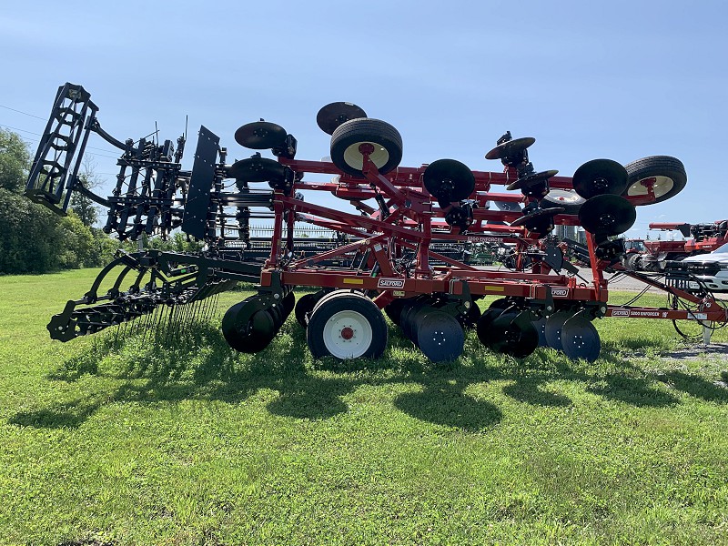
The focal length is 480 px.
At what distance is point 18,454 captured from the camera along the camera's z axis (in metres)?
3.38

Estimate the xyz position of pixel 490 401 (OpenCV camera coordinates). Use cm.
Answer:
(124, 125, 466)

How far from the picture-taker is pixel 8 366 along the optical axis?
5.72 metres

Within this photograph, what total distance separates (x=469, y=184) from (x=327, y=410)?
143 inches

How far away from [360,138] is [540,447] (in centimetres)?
397

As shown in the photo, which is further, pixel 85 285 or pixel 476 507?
pixel 85 285

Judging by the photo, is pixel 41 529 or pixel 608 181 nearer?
pixel 41 529

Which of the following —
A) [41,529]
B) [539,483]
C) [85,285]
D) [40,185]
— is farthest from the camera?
[85,285]

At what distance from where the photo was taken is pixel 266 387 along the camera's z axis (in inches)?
199

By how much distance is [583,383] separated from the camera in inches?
212

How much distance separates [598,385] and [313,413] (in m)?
3.24

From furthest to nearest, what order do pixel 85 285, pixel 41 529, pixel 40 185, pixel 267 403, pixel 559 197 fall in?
pixel 85 285 → pixel 559 197 → pixel 40 185 → pixel 267 403 → pixel 41 529

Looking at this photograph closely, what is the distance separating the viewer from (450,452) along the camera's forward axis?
3.48 meters

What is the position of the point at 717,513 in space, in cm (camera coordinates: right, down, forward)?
(206, 140, 279)

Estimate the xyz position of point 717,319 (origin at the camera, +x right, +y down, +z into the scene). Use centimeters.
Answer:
(550, 73, 745)

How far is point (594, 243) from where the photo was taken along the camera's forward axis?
661cm

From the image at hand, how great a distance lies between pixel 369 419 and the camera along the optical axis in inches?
162

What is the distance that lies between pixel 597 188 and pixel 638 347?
9.86ft

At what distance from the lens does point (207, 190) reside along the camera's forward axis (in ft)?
20.7

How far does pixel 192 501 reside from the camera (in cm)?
279

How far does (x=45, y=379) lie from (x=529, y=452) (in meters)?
4.98

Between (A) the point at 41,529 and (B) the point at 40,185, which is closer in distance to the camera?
(A) the point at 41,529

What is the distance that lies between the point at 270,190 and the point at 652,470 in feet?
18.2
